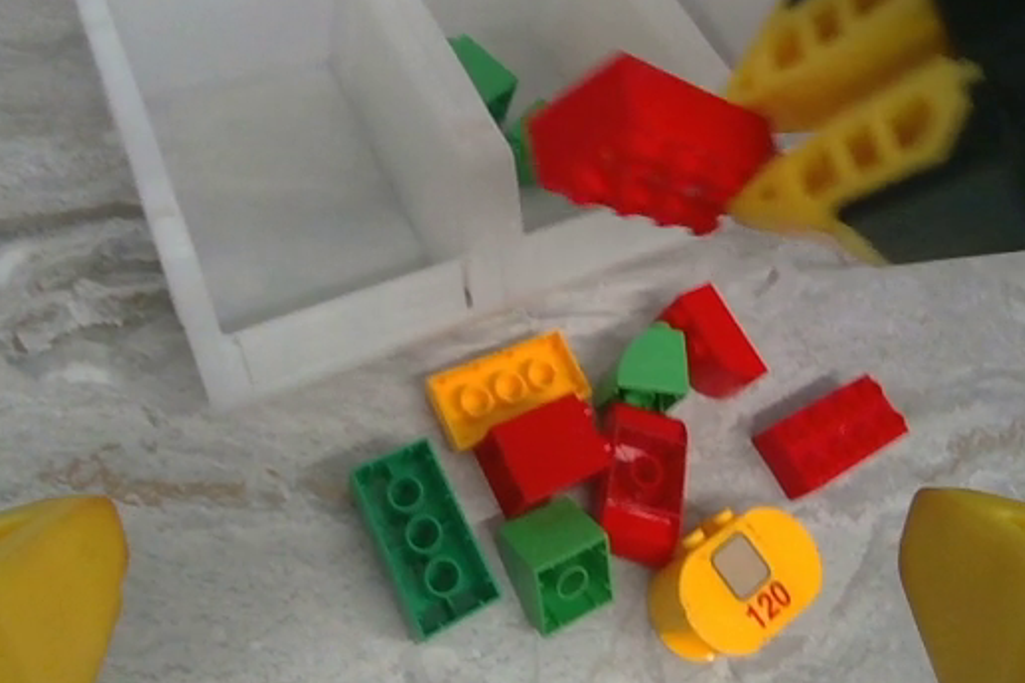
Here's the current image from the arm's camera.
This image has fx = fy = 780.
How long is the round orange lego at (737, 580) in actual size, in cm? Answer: 6.8 cm
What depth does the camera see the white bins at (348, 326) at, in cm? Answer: 29.3 cm
